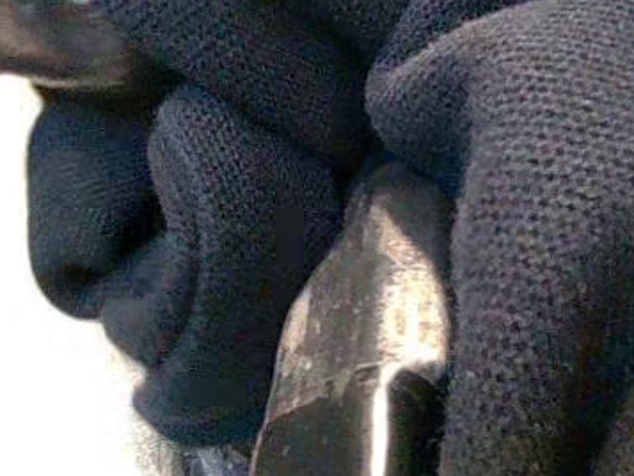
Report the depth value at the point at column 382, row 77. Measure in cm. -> 6.9 cm
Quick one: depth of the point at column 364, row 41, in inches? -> 2.8 in
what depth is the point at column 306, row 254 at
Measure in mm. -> 77 mm
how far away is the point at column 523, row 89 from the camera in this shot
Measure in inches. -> 2.1 in
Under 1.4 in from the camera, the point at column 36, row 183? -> no
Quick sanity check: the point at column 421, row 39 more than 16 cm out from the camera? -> no
